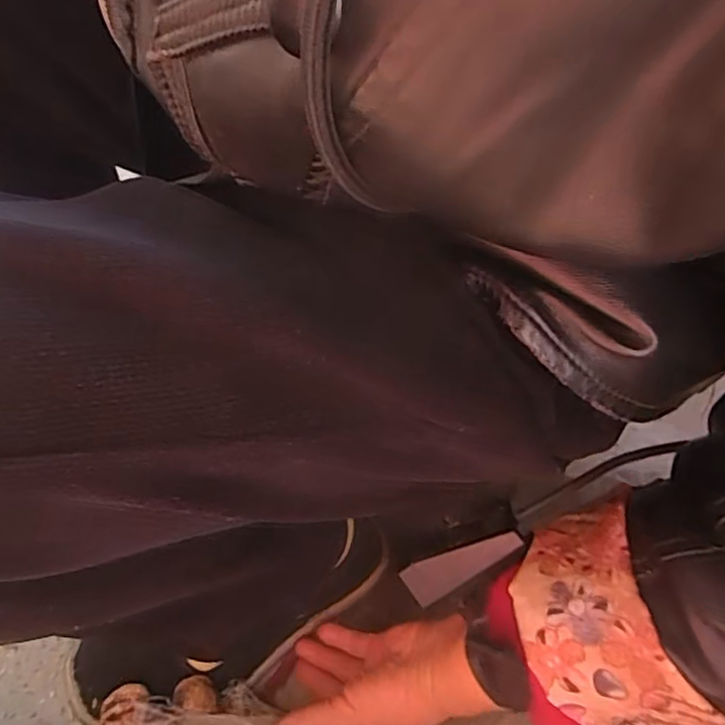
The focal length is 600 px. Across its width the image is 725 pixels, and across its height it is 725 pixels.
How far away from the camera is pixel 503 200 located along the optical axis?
5.13 inches

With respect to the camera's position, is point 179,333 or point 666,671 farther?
point 666,671

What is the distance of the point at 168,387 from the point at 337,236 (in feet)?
0.219

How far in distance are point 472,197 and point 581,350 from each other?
79mm

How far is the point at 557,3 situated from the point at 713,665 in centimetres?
22.9

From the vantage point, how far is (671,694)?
0.235 metres

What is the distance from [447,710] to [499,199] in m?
0.288

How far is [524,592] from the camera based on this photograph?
274 mm

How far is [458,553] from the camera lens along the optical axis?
0.308 metres

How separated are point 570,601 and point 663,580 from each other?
0.037 meters

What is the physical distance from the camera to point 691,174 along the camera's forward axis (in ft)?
0.361

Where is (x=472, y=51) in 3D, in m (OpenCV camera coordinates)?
(0.019, -0.054, 0.106)

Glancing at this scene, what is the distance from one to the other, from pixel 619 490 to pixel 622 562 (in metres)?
0.041

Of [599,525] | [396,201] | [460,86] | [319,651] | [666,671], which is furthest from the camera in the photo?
[319,651]

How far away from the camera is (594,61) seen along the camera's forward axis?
0.102 meters

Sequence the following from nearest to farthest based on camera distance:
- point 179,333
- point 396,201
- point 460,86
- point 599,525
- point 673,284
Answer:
point 460,86
point 396,201
point 179,333
point 673,284
point 599,525

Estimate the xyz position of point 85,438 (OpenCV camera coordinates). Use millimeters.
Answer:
(-76, 21, 158)

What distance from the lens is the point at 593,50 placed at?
101 millimetres

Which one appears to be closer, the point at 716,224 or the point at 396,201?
the point at 716,224

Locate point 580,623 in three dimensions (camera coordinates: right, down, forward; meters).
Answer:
(0.088, 0.107, 0.254)

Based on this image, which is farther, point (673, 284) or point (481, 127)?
point (673, 284)

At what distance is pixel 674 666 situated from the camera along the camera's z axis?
0.230 metres

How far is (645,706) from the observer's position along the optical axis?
24.4 cm
